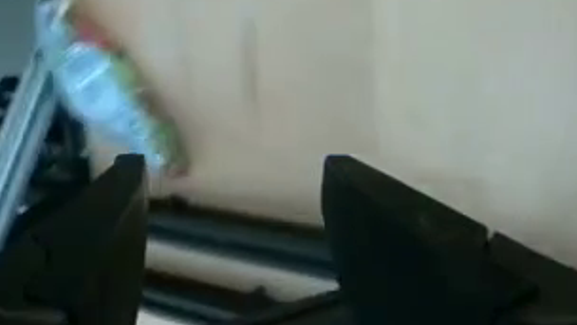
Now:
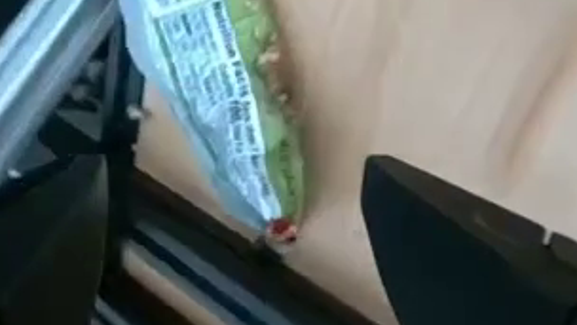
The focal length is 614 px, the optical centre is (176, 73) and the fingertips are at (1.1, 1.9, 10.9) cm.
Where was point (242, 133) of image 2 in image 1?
[137, 131]
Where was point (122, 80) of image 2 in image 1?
[72, 135]
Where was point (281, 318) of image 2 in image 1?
[212, 230]
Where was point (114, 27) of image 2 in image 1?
[59, 104]
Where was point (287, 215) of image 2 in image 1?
[175, 165]
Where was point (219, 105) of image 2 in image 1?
[123, 121]
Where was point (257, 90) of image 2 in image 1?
[138, 107]
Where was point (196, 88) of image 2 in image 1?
[109, 117]
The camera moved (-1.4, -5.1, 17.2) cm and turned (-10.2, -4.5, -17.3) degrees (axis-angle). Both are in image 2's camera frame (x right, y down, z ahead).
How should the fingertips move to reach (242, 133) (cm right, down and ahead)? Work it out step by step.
Same point in image 1: (137, 131)
Lens distortion: small
Without the rotation = (137, 131) rotated by (10.2, 4.5, 17.3) degrees = (186, 16)
Shift in y = 16 - 133 = -117 px
Pixels from centre = 16 - 73 = -57 px
Depth = (focal length × move down - pixels from centre × move ahead) / shift = (614 × (-5.1) - (-57) × 17.2) / (-117) = (-3131.4 - (-980.4)) / (-117) = -2151 / (-117) = 18.4 cm
Right of the camera = (x - centre x) × depth / focal length = (242 - 176) × 18.4 / 614 = 2.0 cm
Down from the camera = (y - centre y) × depth / focal length = (133 - 73) × 18.4 / 614 = 1.8 cm
Offset = (right, down, depth) - fingertips = (2.0, 1.8, 18.4) - (1.1, 1.9, 10.9) = (0.9, -0.1, 7.5) cm
Between the fingers? no
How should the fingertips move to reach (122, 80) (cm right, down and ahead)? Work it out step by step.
Same point in image 1: (72, 135)
Lens distortion: small
Without the rotation = (72, 135) rotated by (10.2, 4.5, 17.3) degrees = (123, 1)
Shift in y = 1 - 80 = -79 px
Pixels from centre = 1 - 73 = -72 px
Depth = (focal length × move down - pixels from centre × move ahead) / shift = (614 × (-5.1) - (-72) × 17.2) / (-79) = (-3131.4 - (-1238.4)) / (-79) = -1893 / (-79) = 24.0 cm
Right of the camera = (x - centre x) × depth / focal length = (122 - 176) × 24.0 / 614 = -2.1 cm
Down from the camera = (y - centre y) × depth / focal length = (80 - 73) × 24.0 / 614 = 0.3 cm
Offset = (right, down, depth) - fingertips = (-2.1, 0.3, 24.0) - (1.1, 1.9, 10.9) = (-3.2, -1.6, 13.1) cm
Between the fingers? no
